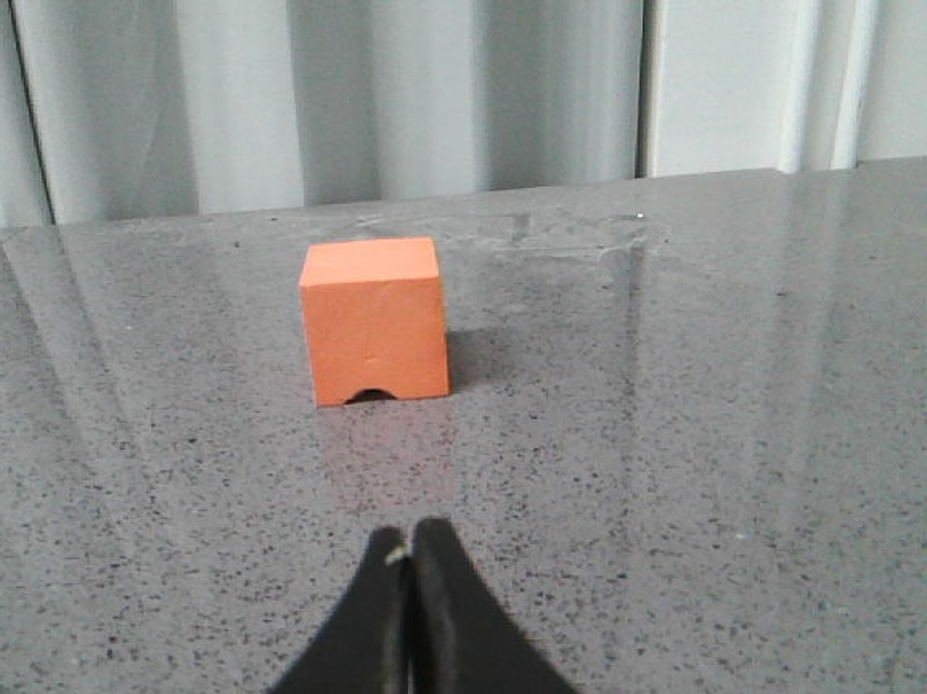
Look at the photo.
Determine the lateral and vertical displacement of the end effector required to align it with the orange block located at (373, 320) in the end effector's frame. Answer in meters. The gripper should go 0.020 m to the left and 0.032 m down.
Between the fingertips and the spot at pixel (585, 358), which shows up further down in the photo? The fingertips are further down in the photo.
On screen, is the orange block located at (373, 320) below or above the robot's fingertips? The orange block located at (373, 320) appears above the robot's fingertips in the photo.
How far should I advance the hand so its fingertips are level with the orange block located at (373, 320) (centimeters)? 23.7 cm.
